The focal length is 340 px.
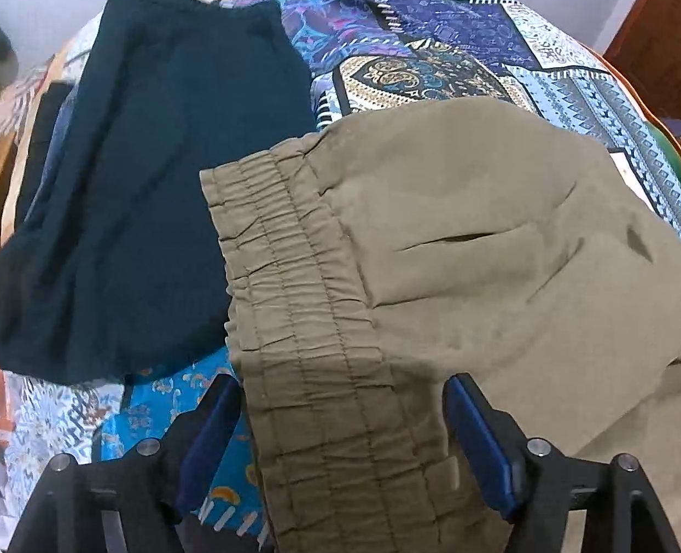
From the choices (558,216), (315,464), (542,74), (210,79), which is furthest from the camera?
(542,74)

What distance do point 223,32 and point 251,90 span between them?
8.2cm

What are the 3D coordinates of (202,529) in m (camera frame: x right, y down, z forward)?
(-0.062, 0.111, 0.108)

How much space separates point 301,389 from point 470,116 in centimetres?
16.5

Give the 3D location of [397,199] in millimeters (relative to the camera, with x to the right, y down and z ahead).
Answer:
(25, -34, 145)

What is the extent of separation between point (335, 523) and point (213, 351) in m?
0.133

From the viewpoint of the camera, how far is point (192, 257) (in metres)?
0.183

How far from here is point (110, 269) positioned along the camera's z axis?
172mm

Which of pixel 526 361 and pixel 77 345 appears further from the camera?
pixel 77 345

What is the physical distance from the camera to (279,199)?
0.456 feet

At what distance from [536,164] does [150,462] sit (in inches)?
8.61

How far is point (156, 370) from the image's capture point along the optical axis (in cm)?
20.1

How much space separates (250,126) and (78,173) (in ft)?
0.407

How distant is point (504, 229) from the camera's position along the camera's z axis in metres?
0.146

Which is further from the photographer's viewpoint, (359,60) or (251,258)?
(359,60)

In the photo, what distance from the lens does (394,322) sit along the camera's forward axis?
119 mm

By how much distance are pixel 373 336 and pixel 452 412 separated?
0.037 m

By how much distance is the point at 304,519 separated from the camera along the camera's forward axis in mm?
82

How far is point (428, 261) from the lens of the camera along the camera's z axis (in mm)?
131

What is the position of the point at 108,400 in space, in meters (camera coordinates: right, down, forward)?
(-0.168, 0.087, 0.187)

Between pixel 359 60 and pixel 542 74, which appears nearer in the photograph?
pixel 359 60

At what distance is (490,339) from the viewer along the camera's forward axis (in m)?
0.122

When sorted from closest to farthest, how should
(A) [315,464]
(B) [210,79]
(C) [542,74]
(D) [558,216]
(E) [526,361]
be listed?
(A) [315,464] → (E) [526,361] → (D) [558,216] → (B) [210,79] → (C) [542,74]
